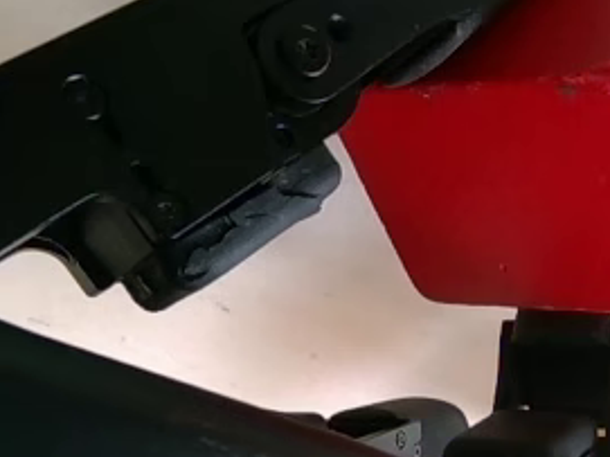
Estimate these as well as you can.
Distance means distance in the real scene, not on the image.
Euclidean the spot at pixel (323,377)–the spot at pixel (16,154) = 22 cm
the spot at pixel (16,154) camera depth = 8 cm
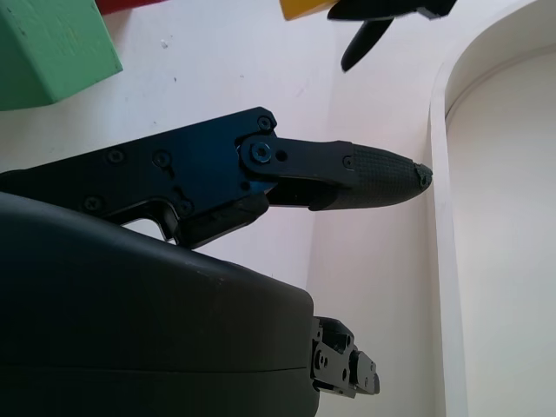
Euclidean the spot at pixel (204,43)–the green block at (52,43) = 21 cm
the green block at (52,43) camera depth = 13 cm
